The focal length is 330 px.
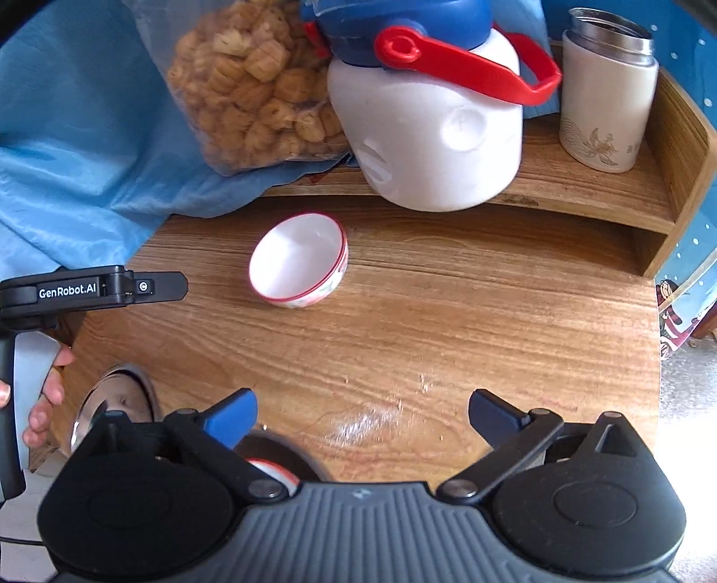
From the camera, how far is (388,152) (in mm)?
163

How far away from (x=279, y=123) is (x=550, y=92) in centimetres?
18.3

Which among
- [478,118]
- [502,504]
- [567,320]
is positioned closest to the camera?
[502,504]

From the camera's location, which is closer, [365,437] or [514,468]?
[514,468]

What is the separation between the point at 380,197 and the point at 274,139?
12.4cm

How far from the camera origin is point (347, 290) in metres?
0.28

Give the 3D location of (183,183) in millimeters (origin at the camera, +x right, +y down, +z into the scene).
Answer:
(-206, -148, 321)

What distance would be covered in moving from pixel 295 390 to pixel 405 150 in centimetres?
18.7

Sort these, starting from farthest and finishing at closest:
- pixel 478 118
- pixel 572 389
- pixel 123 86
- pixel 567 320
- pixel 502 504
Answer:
pixel 123 86
pixel 567 320
pixel 572 389
pixel 478 118
pixel 502 504

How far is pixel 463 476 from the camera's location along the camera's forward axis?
61mm

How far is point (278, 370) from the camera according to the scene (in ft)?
0.86

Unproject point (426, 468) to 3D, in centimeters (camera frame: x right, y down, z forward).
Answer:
(4.0, 10.1, 19.7)

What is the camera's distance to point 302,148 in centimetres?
23.2

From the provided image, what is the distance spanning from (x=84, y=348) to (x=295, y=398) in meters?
0.39

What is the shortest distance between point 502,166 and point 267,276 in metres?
0.20

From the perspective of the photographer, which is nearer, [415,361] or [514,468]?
[514,468]

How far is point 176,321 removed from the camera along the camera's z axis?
1.068 ft

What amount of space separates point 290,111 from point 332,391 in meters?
0.21

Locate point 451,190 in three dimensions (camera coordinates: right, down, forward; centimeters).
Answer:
(4.9, -6.9, 17.5)

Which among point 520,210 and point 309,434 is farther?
point 520,210

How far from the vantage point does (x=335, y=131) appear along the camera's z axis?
226 millimetres

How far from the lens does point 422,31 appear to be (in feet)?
0.32

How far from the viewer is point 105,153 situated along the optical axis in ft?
1.04
